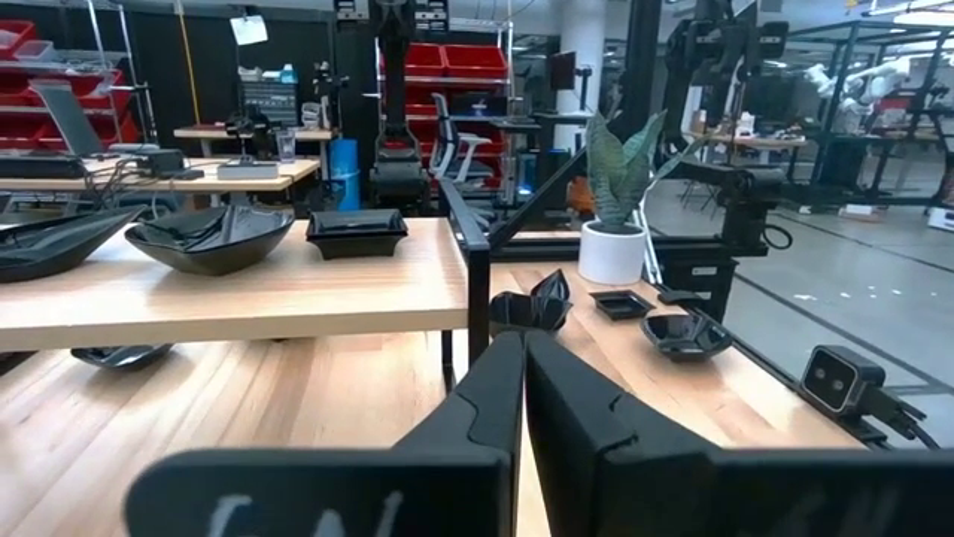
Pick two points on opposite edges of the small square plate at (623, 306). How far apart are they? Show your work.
Actual span ≈ 6.9 cm
Edges: (596, 307), (648, 303)
Span in the image = √((648 - 596)² + (307 - 303)²) = 52 px
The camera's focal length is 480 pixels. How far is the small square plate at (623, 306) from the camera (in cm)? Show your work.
Depth = focal length · actual span / span in the image = 480 · 6.9 / 52 = 63.7 cm
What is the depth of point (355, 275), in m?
0.282
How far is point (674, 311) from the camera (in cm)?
61.9
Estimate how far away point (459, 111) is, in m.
4.447
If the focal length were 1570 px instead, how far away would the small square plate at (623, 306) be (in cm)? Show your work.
Depth = focal length · actual span / span in the image = 1570 · 6.9 / 52 = 208.3 cm
